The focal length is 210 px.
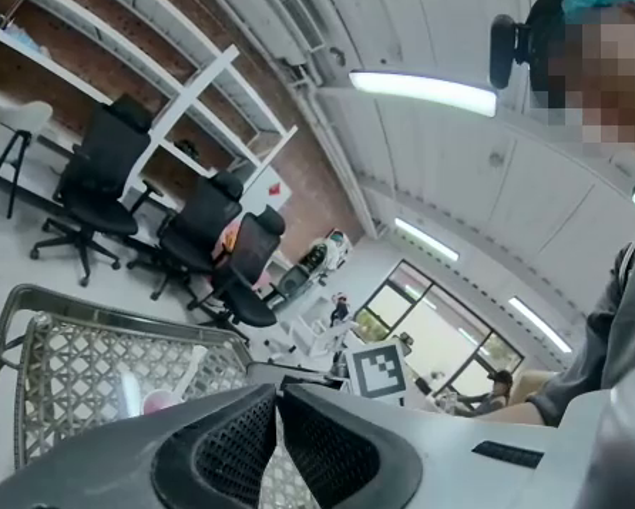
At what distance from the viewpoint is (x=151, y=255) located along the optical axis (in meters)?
1.752

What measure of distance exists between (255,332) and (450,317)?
4.321m

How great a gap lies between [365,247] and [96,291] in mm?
5388

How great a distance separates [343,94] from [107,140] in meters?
2.344

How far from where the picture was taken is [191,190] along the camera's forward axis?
2.286 metres

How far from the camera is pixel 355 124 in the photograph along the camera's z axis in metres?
2.953

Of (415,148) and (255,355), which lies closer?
(255,355)

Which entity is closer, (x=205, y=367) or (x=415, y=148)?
(x=205, y=367)

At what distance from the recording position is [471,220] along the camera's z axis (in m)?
2.809

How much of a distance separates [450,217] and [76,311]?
12.641 feet

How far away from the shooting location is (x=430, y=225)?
386.7cm

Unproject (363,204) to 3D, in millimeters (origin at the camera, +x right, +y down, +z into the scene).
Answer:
(905, -969, 4249)

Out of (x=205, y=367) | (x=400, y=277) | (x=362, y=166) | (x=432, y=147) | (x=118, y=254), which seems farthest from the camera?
(x=400, y=277)

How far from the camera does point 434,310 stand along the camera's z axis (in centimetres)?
467.3

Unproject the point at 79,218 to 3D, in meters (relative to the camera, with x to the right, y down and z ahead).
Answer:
(-1.245, -0.241, 0.733)

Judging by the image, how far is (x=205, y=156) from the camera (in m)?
2.207

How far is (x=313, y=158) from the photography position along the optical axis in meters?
3.404

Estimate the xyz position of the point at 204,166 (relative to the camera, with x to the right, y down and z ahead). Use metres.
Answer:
(-1.278, -1.076, 2.244)

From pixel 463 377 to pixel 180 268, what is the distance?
5.498m

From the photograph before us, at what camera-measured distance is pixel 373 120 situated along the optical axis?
8.653ft

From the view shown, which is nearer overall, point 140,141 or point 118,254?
point 140,141

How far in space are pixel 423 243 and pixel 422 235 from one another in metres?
1.282

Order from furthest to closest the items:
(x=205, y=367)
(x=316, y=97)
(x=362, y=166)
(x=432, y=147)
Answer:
(x=362, y=166) > (x=316, y=97) > (x=432, y=147) > (x=205, y=367)
